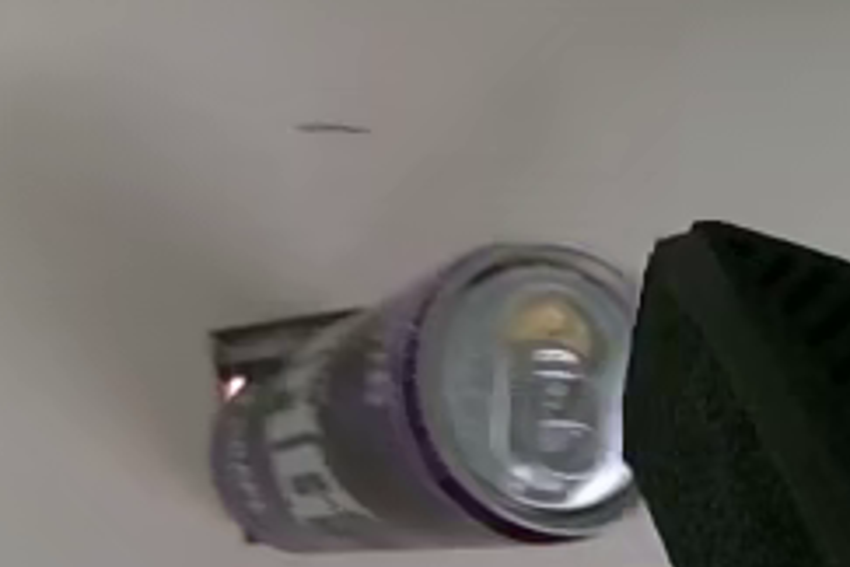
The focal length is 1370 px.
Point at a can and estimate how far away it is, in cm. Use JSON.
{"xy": [435, 418], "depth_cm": 24.7}
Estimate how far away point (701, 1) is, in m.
0.47
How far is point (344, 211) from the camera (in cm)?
41.6
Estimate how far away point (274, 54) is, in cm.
42.6
